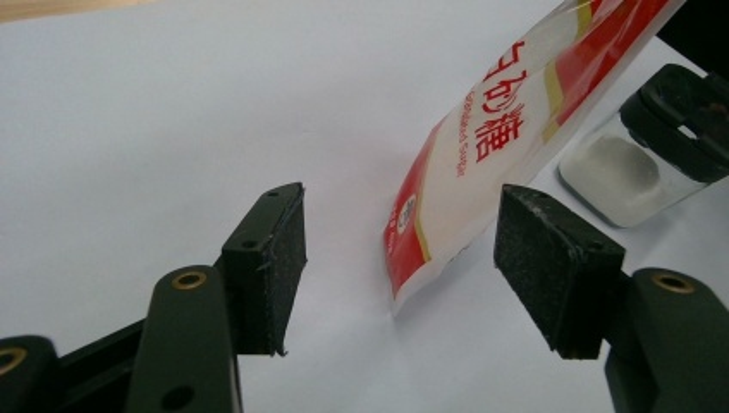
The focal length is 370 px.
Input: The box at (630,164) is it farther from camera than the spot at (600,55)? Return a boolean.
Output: true
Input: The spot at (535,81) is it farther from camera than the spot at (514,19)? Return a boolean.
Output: false
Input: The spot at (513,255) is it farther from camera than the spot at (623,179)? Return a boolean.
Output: false
